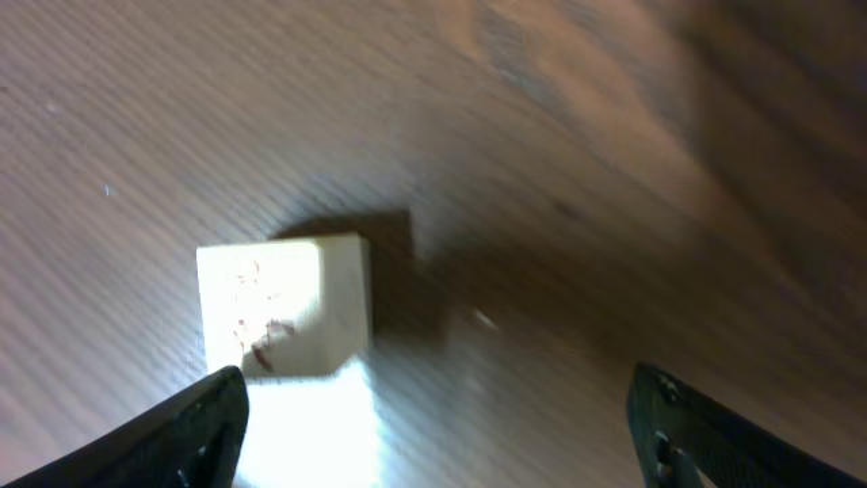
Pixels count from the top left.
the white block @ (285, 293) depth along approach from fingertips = 1 cm
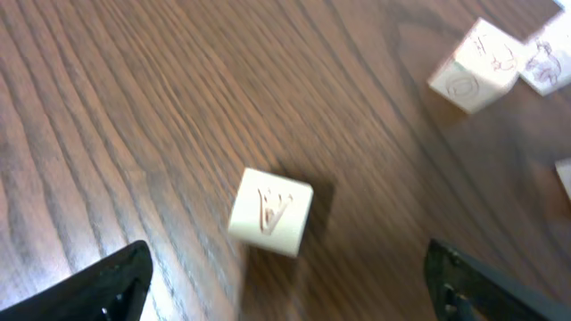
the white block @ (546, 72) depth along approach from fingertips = 10 cm
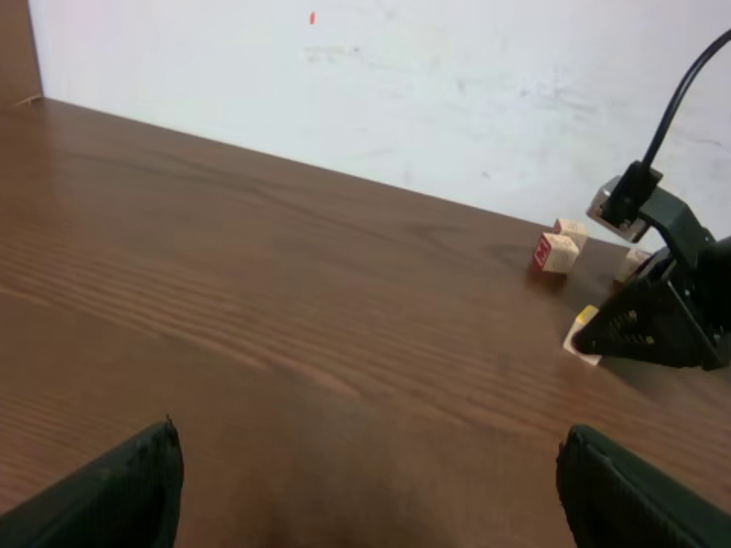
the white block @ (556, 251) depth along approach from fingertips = 39 cm
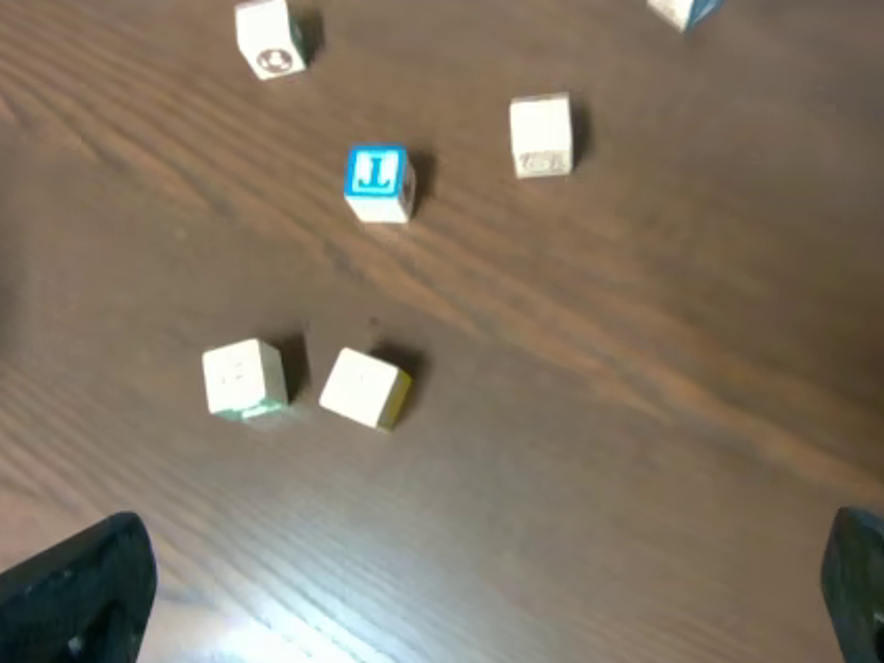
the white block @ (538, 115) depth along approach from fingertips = 29 cm
